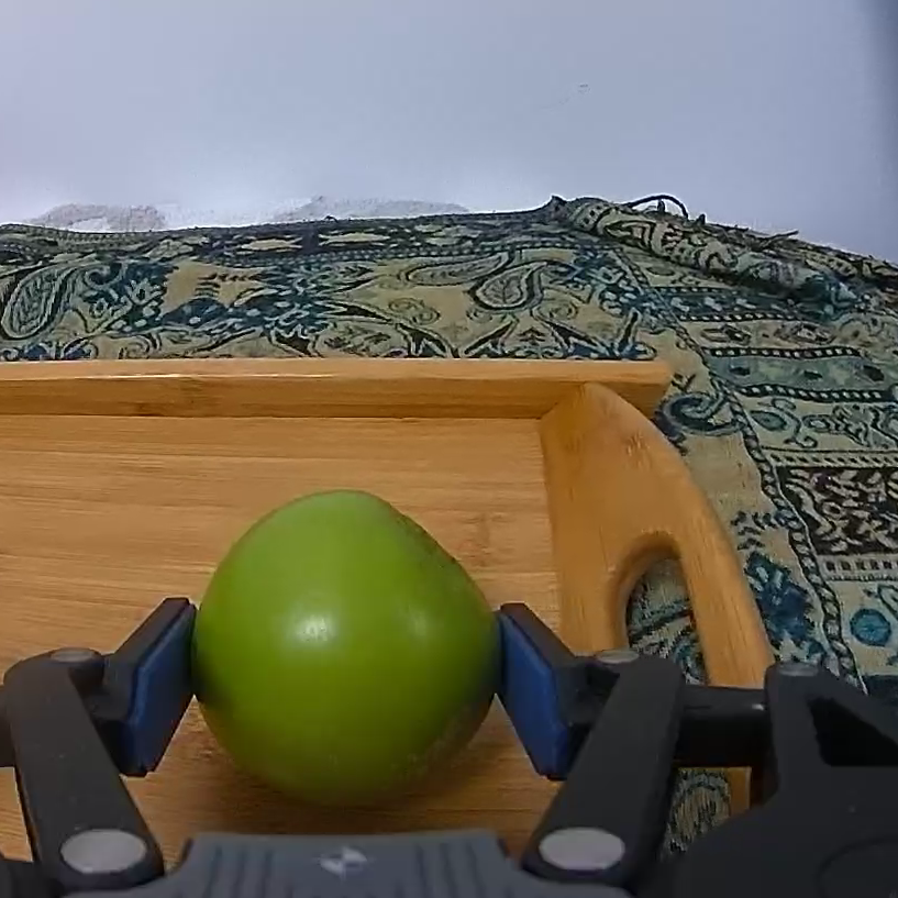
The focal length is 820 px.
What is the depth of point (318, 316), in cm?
35.5
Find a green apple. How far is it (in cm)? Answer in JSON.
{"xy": [344, 647], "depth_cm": 11.2}
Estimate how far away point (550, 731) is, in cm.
9.8
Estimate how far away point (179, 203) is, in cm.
55.2
